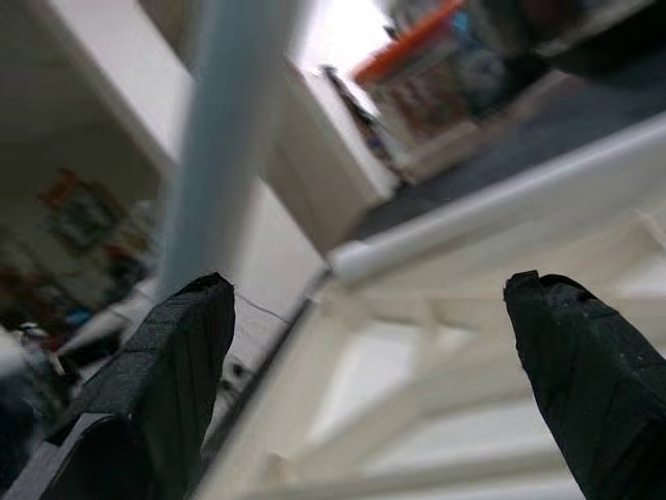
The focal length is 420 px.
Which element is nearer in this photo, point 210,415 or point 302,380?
point 210,415

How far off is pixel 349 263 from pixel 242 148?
35.5 centimetres

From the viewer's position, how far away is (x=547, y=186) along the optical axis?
35.8 centimetres

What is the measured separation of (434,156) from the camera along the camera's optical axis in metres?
1.165

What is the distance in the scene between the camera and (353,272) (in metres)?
0.485

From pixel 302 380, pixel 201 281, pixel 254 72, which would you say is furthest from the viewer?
pixel 302 380

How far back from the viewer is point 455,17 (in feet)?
3.388

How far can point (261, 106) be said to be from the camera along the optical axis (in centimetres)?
14.1

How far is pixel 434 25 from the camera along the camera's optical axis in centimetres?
105.2

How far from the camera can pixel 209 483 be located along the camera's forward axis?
293 mm

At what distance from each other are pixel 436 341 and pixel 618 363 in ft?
0.786

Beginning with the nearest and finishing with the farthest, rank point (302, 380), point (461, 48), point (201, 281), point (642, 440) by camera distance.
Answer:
point (642, 440), point (201, 281), point (302, 380), point (461, 48)

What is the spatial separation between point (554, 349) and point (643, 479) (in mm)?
23

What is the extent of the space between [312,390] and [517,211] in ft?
0.784

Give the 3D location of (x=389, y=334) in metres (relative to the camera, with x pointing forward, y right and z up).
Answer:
(0.374, 0.050, -0.078)

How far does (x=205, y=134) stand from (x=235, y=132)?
10 mm

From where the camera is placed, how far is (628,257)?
254mm

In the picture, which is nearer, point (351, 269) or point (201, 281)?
point (201, 281)

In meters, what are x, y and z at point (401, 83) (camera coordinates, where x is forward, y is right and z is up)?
(1.142, 0.183, 0.445)

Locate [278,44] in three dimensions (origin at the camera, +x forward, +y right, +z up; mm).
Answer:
(136, -18, 66)

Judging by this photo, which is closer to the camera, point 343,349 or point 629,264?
point 629,264

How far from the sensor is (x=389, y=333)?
14.83 inches

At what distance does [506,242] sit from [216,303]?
323 mm
